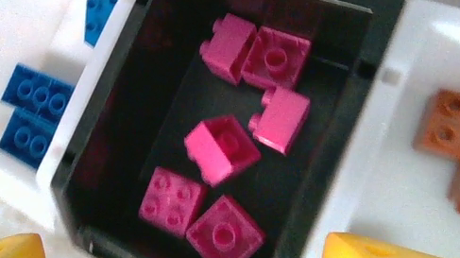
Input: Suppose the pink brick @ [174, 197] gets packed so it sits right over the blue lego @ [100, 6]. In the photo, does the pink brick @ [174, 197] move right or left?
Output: Left
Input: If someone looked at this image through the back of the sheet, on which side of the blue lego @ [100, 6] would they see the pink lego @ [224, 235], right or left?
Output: Left
